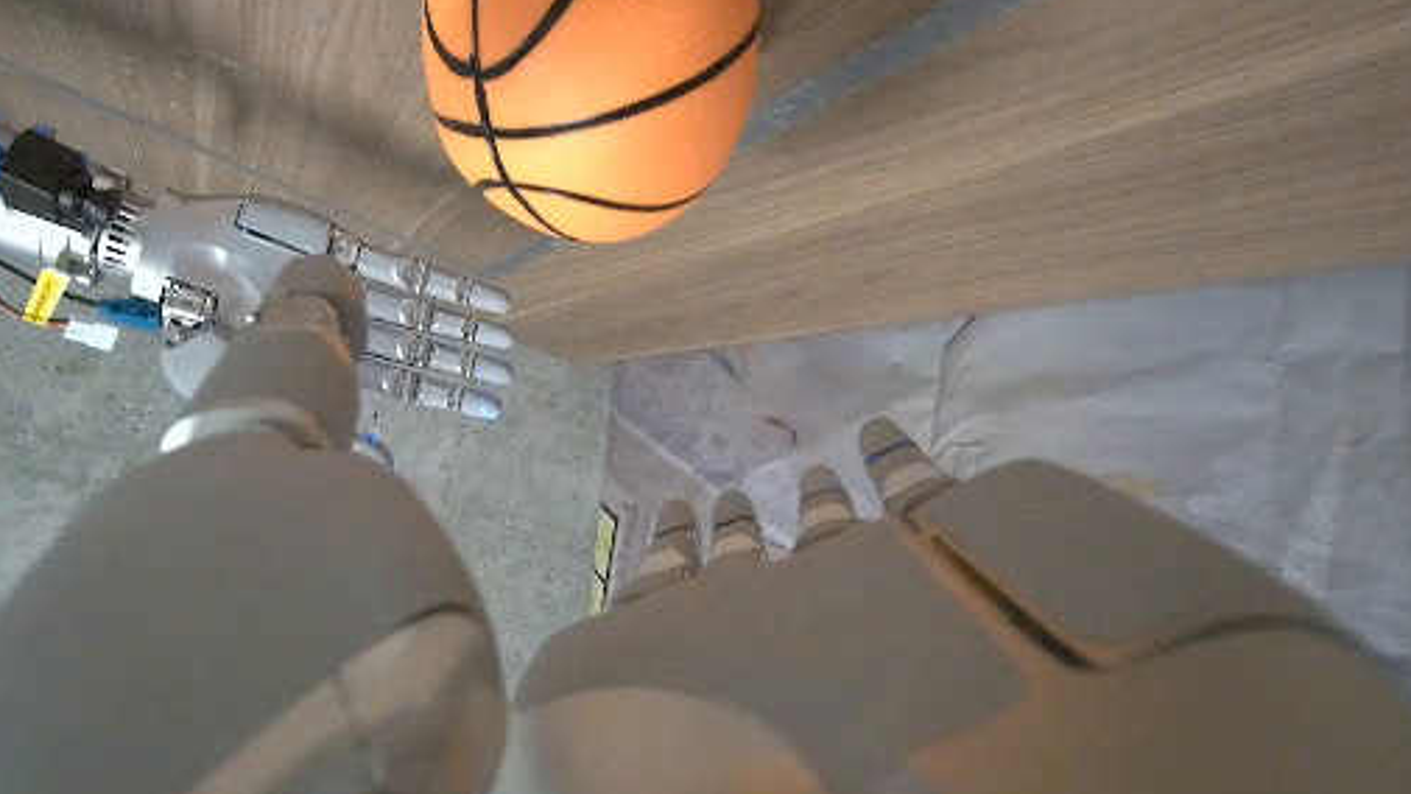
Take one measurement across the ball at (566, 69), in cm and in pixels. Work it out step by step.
Actual size ≈ 10.5 cm
Endpoints: (426, 69), (755, 69)
Apparent size = 755 - 426 = 329 px
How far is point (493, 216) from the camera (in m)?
0.52
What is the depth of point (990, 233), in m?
0.37
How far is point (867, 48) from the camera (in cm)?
26.2
